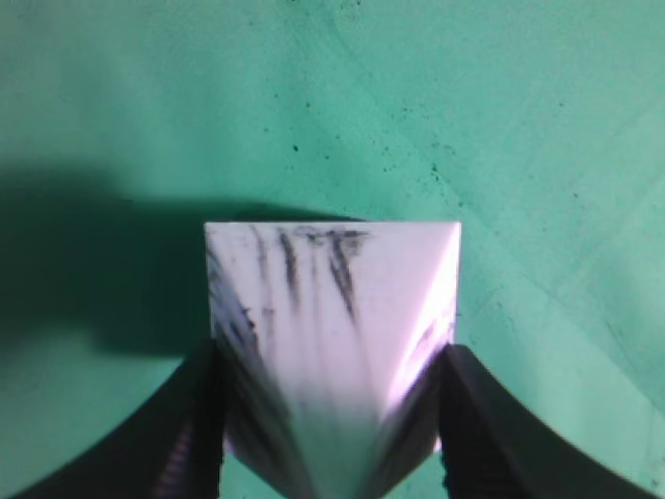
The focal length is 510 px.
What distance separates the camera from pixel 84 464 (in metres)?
0.07

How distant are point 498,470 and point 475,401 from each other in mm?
14

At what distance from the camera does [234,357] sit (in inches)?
4.18

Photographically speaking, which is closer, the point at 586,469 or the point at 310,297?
the point at 586,469

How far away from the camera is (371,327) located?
105 mm

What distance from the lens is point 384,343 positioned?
10.5cm

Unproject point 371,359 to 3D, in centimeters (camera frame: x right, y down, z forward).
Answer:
(0.7, 2.6, 10.4)

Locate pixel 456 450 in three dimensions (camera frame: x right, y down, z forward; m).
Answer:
(0.023, 0.042, 0.097)

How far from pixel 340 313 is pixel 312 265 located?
12 mm

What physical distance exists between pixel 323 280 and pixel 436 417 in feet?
0.13

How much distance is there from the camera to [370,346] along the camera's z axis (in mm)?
104

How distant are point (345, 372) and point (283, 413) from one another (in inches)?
0.59

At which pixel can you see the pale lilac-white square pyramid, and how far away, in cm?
(333, 344), 10.4 cm

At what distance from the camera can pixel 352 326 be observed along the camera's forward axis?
0.344 feet

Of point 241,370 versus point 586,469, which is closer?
point 586,469

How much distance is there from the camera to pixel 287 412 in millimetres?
103

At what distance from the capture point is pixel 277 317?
105 millimetres
